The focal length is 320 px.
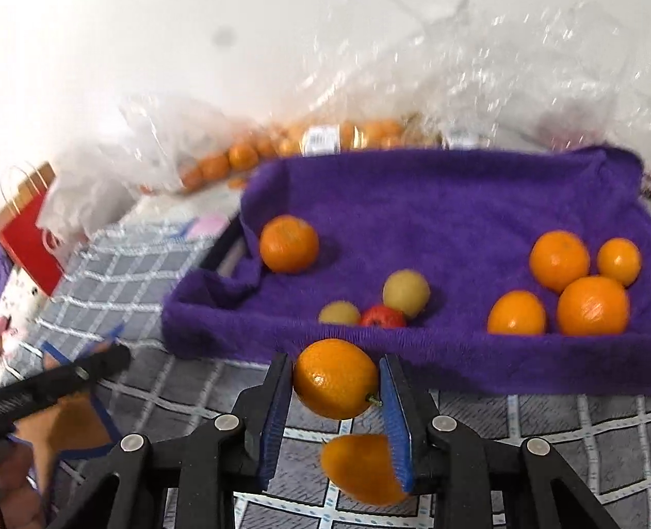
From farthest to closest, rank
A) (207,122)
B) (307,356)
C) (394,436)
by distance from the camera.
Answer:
(207,122) > (307,356) > (394,436)

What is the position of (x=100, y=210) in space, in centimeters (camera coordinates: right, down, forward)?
(-40.7, -10.3, 46.6)

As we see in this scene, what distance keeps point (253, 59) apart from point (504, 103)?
1.113ft

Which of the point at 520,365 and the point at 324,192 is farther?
the point at 324,192

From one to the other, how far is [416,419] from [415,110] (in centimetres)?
33.5

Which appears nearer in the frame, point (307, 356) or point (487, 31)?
point (307, 356)

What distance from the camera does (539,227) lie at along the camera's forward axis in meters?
0.203

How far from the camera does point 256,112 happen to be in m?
0.439

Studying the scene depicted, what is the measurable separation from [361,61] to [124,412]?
1.327 ft

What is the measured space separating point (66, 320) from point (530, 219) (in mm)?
453

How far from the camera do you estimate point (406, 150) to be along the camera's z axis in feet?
0.897

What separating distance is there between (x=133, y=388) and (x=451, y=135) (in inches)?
13.96

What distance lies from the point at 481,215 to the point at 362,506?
218 millimetres

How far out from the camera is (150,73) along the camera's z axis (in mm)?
415

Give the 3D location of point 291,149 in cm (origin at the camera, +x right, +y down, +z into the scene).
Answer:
(-4.3, -14.4, 38.1)

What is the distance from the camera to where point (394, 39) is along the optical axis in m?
0.291

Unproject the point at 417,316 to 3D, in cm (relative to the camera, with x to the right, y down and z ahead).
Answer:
(5.2, 2.9, 17.5)

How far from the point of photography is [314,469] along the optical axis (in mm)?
126

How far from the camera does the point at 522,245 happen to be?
7.73 inches

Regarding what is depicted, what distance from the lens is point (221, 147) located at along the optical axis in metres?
0.381

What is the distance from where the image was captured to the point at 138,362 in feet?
0.634

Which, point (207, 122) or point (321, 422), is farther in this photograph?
point (207, 122)

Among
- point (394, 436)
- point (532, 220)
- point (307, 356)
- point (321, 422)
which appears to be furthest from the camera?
point (532, 220)
